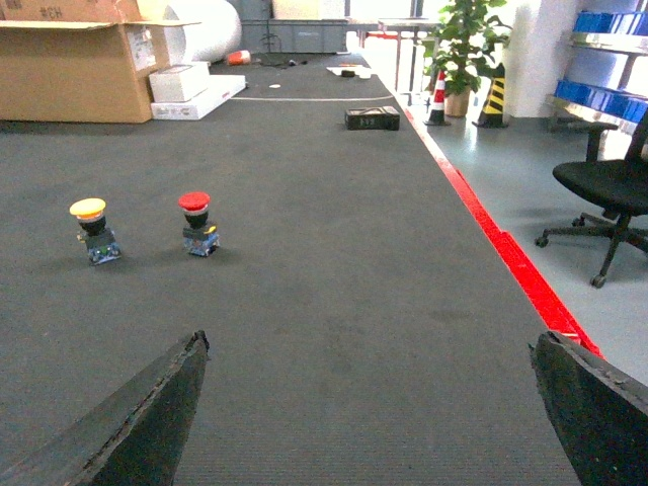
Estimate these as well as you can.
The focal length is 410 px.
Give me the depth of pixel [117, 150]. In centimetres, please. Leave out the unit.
94.7
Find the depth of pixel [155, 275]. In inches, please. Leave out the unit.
19.9
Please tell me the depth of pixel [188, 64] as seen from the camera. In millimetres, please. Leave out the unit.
1305
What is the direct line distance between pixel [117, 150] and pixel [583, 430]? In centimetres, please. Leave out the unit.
105.9
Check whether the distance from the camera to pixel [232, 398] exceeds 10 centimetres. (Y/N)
Y.
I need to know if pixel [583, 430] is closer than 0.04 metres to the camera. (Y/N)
N.
